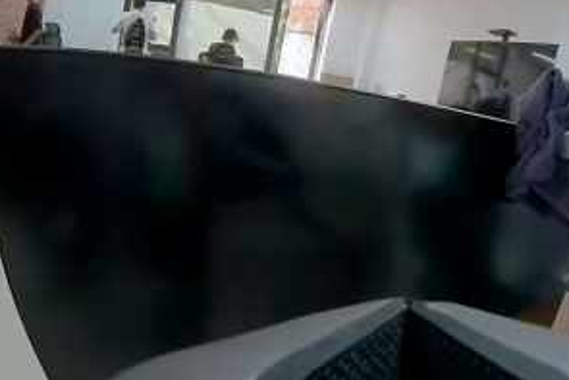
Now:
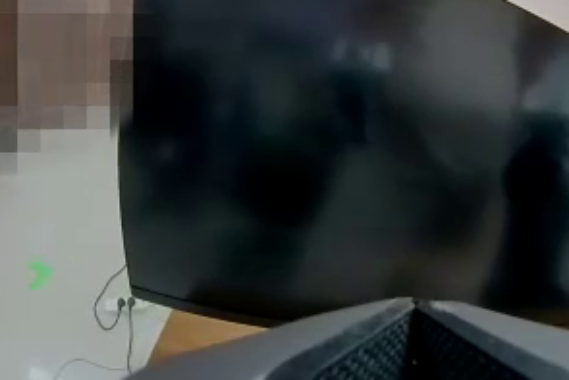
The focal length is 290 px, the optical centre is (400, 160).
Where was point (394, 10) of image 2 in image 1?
[306, 164]
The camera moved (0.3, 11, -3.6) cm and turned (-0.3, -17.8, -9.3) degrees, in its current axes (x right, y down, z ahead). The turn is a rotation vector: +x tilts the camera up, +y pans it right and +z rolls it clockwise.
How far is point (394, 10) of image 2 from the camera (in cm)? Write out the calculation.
In image 1: (306, 164)
Lens distortion: too large to triangulate
Depth by eye ~ 20.6 cm
